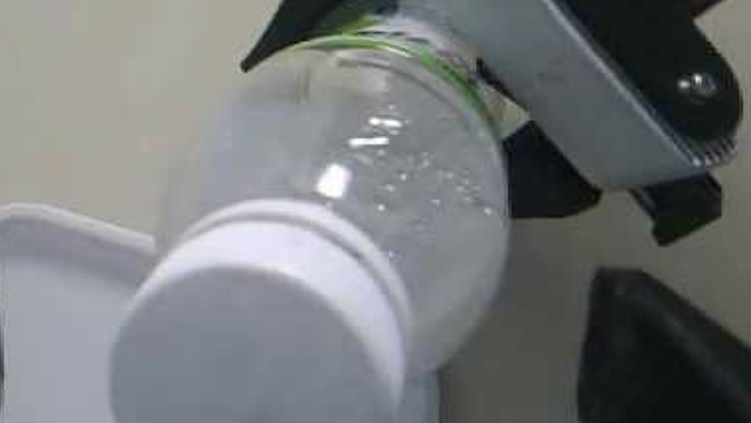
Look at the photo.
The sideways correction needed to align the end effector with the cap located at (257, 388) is 0.6 centimeters left.
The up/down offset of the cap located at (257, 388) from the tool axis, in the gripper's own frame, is 1.1 centimeters down.
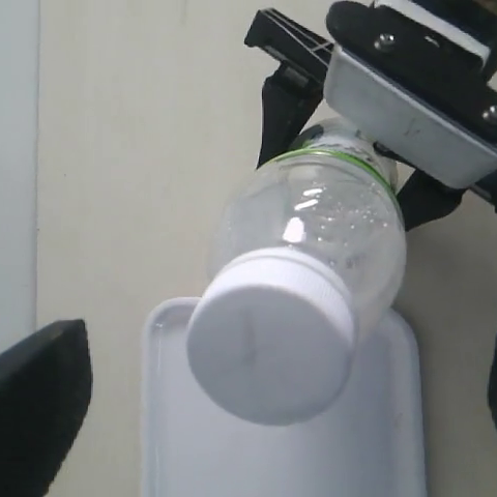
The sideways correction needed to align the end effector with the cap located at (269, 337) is 0.6 centimeters left.
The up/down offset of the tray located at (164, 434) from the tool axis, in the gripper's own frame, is 19.3 centimeters down.
